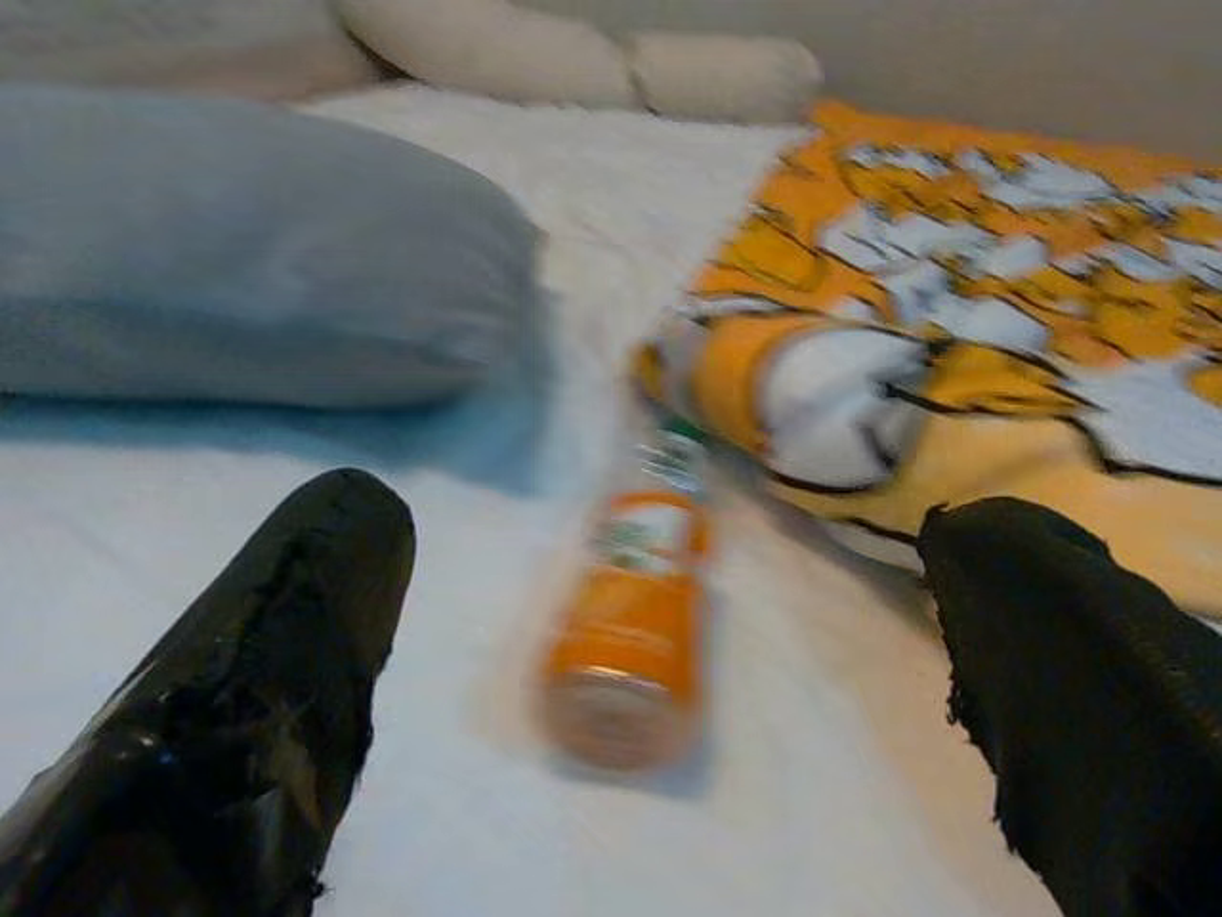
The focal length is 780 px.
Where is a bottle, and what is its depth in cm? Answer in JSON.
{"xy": [631, 610], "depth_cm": 27.0}
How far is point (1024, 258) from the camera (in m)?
0.63
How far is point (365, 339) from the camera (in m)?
0.35
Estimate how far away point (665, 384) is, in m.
0.44
